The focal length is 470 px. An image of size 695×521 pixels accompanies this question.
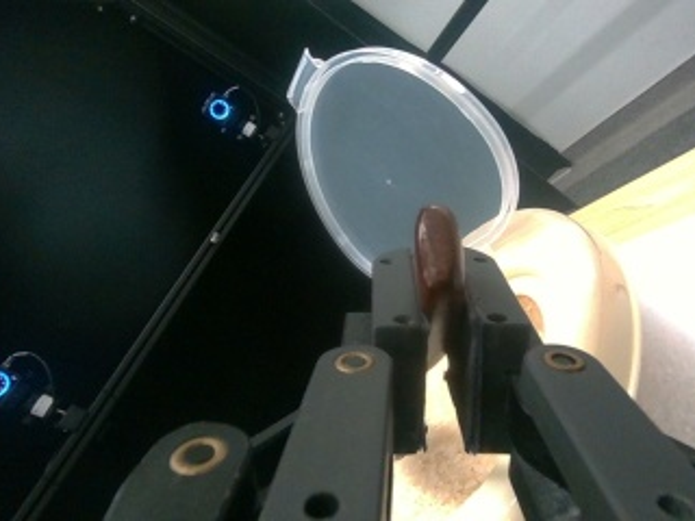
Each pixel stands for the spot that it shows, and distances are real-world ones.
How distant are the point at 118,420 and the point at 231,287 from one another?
1.293 ft

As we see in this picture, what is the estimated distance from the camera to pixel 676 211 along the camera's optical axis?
0.374m

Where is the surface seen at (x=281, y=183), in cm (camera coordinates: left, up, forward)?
(19.2, 22.8, 141.6)

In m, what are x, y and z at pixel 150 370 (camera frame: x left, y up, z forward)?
(0.455, -0.256, 1.142)

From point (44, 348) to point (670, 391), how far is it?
4.014ft

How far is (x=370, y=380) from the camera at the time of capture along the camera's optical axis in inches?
2.65

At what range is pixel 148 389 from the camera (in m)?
1.130

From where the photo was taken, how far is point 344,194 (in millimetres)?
305

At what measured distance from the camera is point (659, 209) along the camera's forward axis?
0.395 m

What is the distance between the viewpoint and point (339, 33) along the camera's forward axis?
136.3cm

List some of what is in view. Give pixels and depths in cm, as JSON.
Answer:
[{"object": "lid", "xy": [407, 153], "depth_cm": 24.8}]

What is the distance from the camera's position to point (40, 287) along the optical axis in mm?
1120

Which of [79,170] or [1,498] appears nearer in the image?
[1,498]

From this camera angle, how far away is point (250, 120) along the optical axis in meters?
1.435

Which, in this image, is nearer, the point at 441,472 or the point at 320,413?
the point at 320,413

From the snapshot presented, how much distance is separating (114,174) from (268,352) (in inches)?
23.66

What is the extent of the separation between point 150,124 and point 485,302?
55.57 inches
